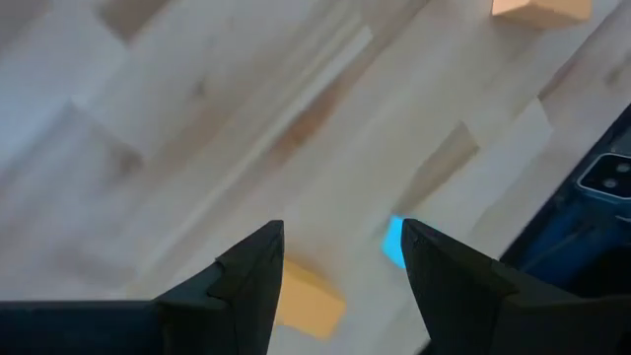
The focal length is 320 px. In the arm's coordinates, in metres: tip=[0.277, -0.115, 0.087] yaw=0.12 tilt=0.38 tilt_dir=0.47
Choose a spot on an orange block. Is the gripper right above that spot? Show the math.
Orange block: pixel (312, 305)
Going straight down, the gripper lands at: (276, 176)
Offset right in the image ≈ 0.013 m
Offset up in the image ≈ -0.077 m
Image right, in the arm's axes = (cos(yaw), sin(yaw)) = (cos(0.12), sin(0.12)) = (0.993, 0.120)
Image up, in the arm's axes = (-sin(yaw), cos(yaw)) = (-0.120, 0.993)
Move = offset right · image right + offset up · image up = 0.013 · (0.993, 0.120) + (-0.077) · (-0.120, 0.993) = (0.022, -0.075) m
New position = tip + move = (0.277, -0.115) + (0.022, -0.075) = (0.299, -0.190) m
Distance to move = √(0.022² + (-0.075)²) = 0.078 m
Lined up (within 0.02 m)? 0.078 ≥ 0.02, so no
